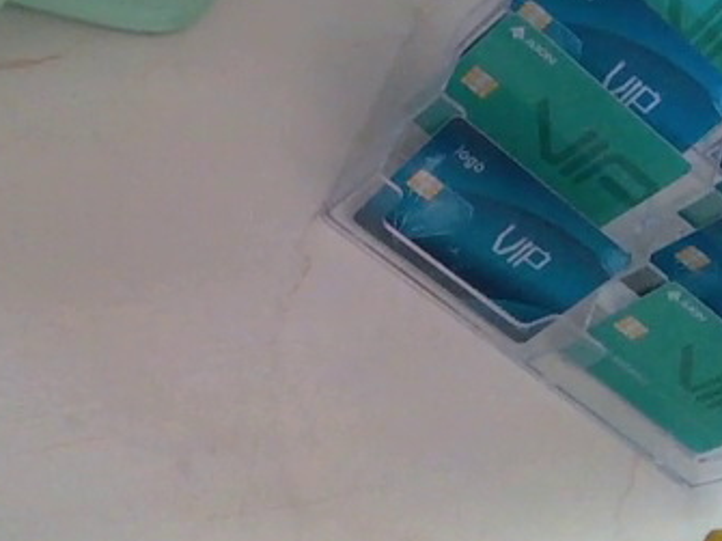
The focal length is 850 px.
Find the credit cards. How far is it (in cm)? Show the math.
Pixel: (636, 199)
Opposite edges: (526, 169), (600, 85)
Size in pixels = √((600 − 526)² + (169 − 85)²) = 112 px
Physical size ≈ 3.8 cm
Depth = focal length × physical size ÷ size in pixels = 850 × 3.8 ÷ 112 = 28.8 cm
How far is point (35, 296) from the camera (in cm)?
24.7
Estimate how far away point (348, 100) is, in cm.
32.5
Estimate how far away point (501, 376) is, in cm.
31.9
